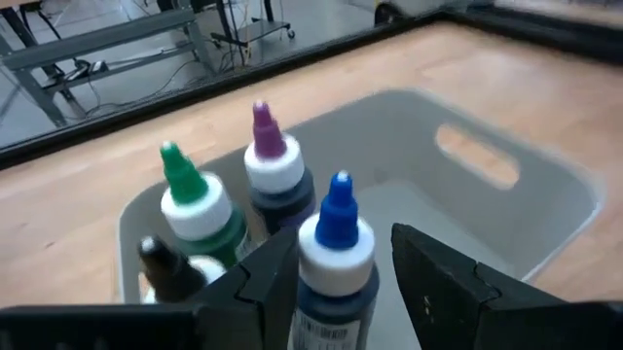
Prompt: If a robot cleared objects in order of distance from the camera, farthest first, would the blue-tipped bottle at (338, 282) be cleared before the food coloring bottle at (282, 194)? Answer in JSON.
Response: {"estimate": "no"}

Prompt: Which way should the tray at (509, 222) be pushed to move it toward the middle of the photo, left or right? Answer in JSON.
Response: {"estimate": "left"}

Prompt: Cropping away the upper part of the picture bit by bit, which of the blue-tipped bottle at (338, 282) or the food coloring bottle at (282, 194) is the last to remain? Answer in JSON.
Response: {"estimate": "the blue-tipped bottle"}

